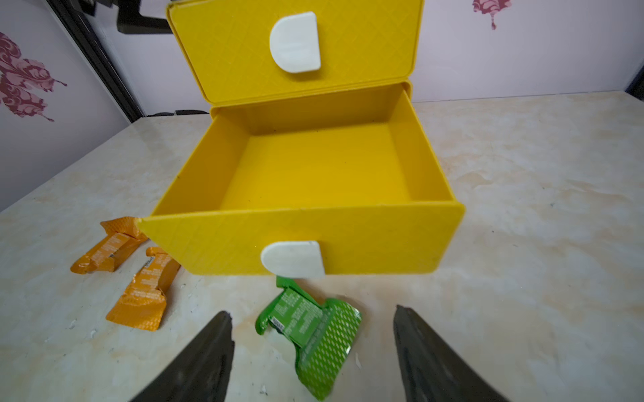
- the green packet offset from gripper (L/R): Right by 5 millimeters.
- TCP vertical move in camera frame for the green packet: Down.
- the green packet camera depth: 195 millimeters.
